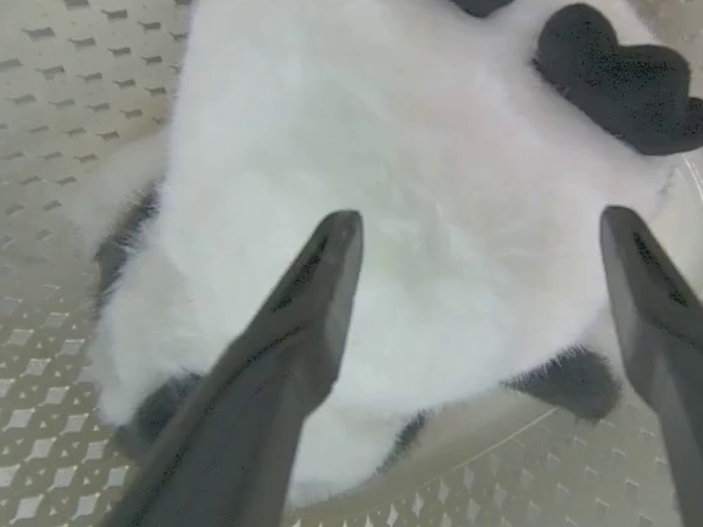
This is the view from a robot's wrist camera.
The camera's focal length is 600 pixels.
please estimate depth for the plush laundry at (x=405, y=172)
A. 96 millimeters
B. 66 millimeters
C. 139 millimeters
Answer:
C
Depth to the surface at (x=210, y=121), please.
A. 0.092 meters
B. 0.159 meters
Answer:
B
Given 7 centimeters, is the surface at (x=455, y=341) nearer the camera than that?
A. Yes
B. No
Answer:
B
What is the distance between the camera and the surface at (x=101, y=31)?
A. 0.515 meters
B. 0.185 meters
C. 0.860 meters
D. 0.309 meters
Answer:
B
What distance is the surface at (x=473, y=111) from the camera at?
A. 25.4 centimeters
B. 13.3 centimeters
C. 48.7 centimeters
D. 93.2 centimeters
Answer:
B
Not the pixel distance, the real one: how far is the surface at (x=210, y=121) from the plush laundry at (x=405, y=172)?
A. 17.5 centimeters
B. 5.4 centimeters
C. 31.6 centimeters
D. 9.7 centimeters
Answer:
B
